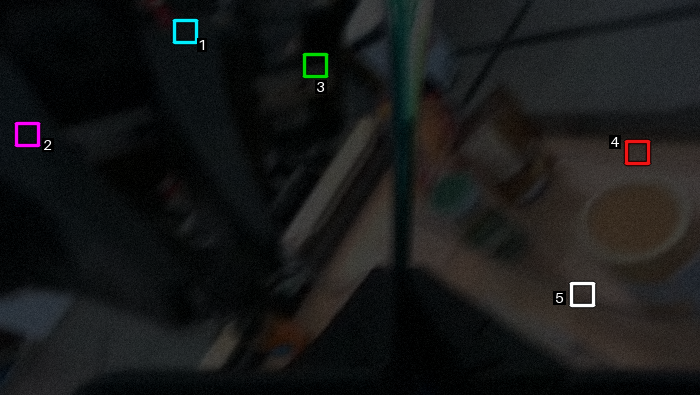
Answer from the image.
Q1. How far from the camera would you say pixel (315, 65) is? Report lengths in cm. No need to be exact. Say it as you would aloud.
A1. seventeen centimetres

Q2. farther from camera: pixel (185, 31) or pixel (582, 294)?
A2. pixel (582, 294)

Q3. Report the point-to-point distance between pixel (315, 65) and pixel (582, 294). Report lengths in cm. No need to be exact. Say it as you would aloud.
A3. thirty-two centimetres

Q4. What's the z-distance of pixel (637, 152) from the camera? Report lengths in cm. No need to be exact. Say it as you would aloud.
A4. thirty-nine centimetres

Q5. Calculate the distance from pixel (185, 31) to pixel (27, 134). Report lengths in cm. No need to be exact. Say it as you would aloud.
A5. five centimetres

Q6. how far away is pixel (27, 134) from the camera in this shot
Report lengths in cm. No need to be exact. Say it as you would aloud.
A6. ten centimetres

